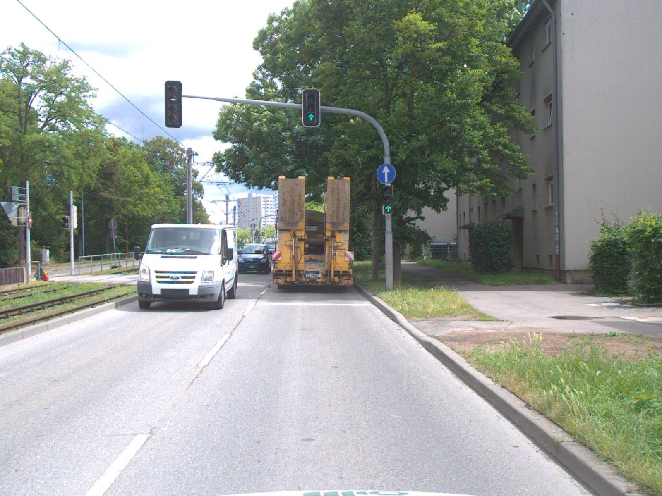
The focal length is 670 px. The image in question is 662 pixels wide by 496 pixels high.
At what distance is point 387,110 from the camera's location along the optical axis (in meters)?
21.7

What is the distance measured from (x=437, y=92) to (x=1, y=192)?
3603 centimetres

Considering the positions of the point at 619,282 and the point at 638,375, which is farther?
the point at 619,282

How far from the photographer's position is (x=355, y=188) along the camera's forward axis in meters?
22.7

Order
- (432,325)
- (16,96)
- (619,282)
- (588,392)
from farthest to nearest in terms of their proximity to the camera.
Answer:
(16,96) > (619,282) > (432,325) > (588,392)

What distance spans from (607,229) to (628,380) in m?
15.4

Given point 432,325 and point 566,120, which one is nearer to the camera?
point 432,325

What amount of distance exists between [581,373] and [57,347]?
7.27 m

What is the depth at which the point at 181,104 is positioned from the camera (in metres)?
19.7

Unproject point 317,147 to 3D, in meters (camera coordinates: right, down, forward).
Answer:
(-0.59, -4.07, 28.40)

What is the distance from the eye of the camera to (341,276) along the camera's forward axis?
20721 mm

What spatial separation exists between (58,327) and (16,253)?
146 feet

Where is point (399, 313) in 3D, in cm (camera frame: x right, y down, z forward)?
(140, 129, 1379)

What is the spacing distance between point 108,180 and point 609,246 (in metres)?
54.7

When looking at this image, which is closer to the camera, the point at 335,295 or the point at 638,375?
the point at 638,375

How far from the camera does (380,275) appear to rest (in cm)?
2623

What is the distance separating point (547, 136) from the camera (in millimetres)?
24365

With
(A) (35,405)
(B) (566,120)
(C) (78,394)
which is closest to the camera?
(A) (35,405)

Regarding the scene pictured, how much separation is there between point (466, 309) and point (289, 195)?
7330 millimetres

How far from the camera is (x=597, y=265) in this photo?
19.9 metres

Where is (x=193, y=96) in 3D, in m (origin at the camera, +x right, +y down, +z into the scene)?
(-4.16, -4.34, 20.03)

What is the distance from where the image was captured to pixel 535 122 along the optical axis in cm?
2653

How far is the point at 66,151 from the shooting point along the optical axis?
4317 centimetres
